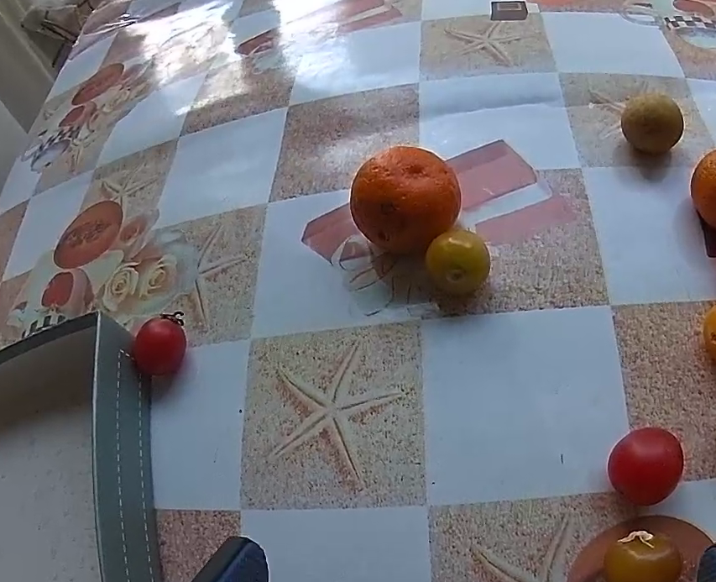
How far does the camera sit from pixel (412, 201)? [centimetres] 16.8
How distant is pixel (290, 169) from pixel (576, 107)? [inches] 5.1
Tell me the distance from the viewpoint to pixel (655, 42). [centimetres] 22.3
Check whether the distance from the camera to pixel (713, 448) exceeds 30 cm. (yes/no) No
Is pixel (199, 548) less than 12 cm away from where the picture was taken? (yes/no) No
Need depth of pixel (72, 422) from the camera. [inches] 7.9
